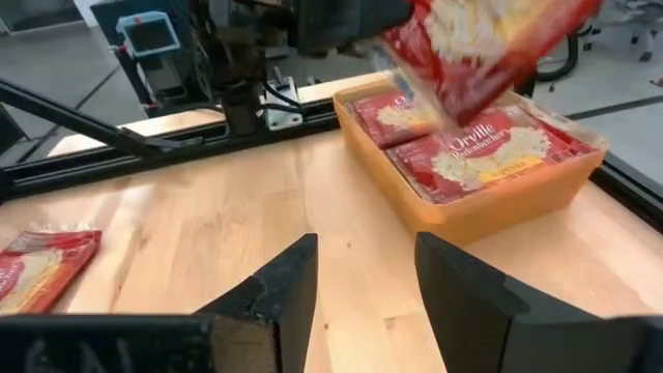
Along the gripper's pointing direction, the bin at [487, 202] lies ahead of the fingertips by 6 in.
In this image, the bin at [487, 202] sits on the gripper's right.
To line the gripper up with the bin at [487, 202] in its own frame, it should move 4 in to the right and 2 in down.
